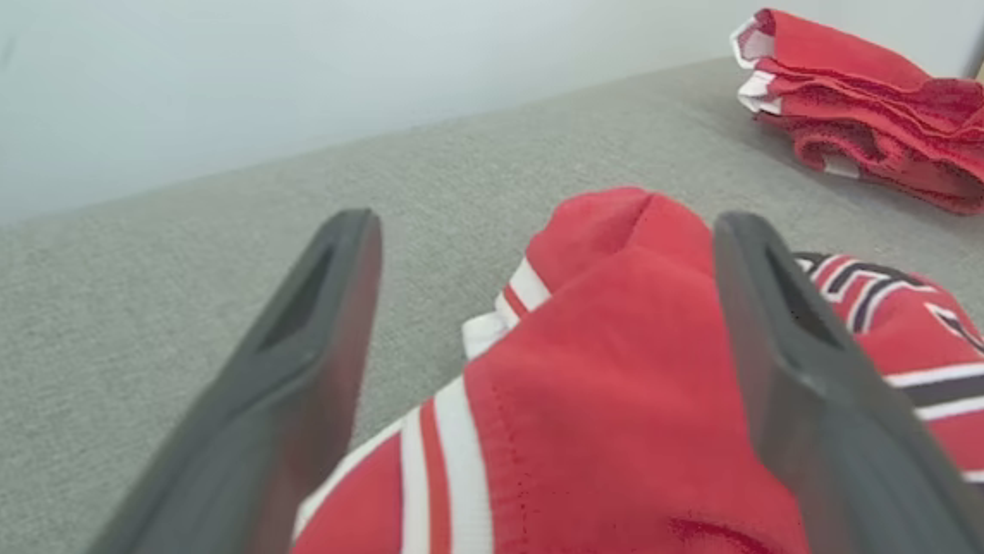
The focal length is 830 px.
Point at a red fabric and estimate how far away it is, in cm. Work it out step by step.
Position in the image: (977, 152)
Edge pixels: (890, 183), (930, 76)
Apparent span = √((930 - 890)² + (183 - 76)²) = 114 px
Physical span ≈ 5.8 cm
Distance = focal length × physical span / apparent span = 830 × 5.8 / 114 = 42.2 cm
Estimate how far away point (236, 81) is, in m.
0.520
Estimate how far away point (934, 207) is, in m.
0.419
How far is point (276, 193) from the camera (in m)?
0.339
